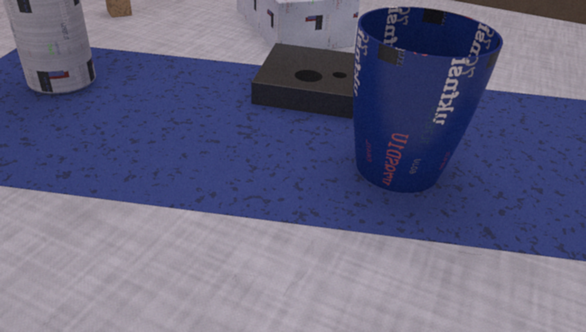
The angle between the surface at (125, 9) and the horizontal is 90 degrees.
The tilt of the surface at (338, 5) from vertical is 0 degrees.
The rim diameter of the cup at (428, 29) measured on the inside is 7.9 centimetres.
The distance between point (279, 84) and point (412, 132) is 14.3 centimetres.
